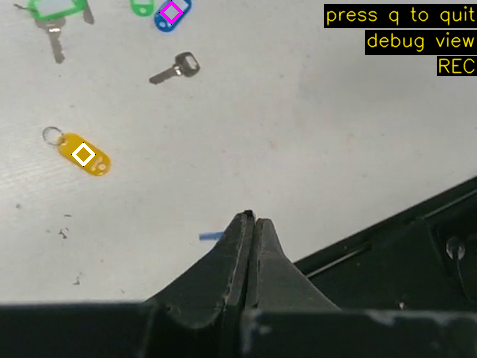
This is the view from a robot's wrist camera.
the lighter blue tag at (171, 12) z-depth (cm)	43
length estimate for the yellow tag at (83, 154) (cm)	6
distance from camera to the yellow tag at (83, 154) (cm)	38
